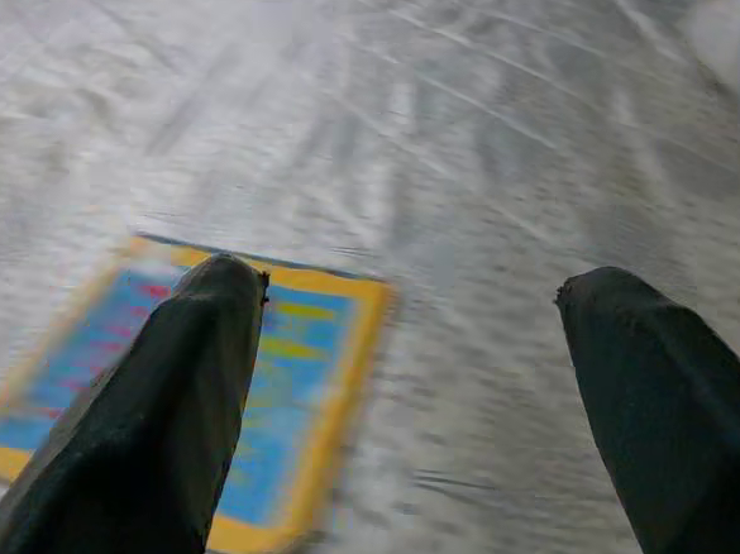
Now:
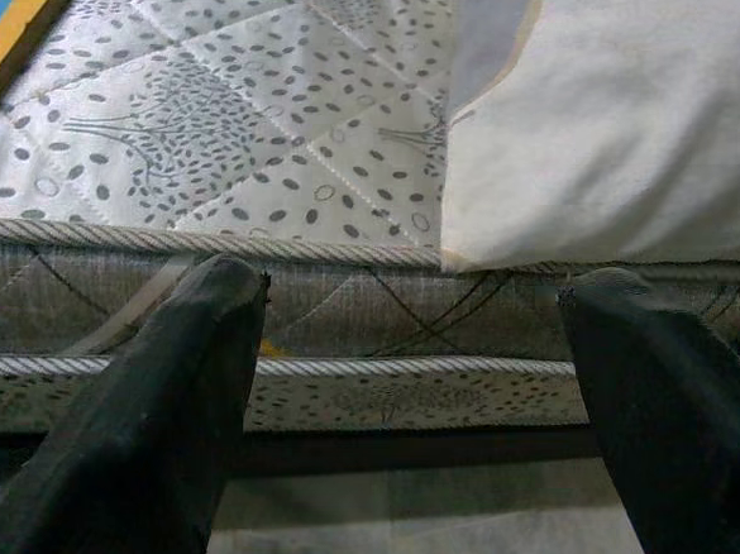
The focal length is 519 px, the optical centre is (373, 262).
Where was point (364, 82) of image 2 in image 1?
hidden
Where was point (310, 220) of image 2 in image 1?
out of view
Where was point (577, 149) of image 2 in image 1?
out of view
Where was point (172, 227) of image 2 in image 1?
out of view
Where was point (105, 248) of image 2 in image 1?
out of view
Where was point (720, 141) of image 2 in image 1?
out of view
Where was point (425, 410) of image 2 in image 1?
out of view
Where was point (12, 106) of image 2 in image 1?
[360, 455]
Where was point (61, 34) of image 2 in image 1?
[390, 355]
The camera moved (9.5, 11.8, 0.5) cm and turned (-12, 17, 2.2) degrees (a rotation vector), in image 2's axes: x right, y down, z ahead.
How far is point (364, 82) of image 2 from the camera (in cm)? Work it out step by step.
In image 1: hidden, so can't triangulate
Depth ≈ 31.6 cm
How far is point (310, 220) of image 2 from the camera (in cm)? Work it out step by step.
In image 1: out of view, so can't triangulate
Depth ≈ 25.1 cm
